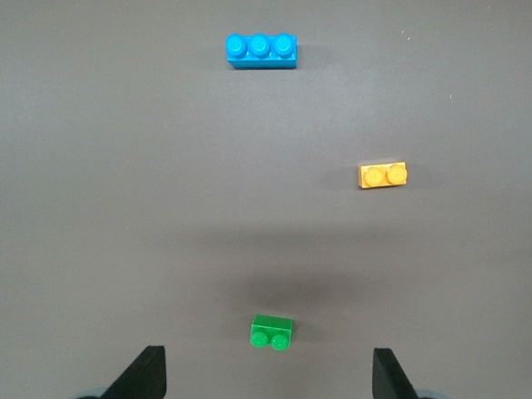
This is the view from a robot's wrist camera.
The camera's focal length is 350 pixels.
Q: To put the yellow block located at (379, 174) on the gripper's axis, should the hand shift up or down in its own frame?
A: It's up in the gripper's frame.
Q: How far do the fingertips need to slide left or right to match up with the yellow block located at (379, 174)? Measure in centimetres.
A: 12.9 centimetres to the right or so.
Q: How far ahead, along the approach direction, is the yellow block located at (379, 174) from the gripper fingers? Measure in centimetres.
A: Roughly 33.1 centimetres.
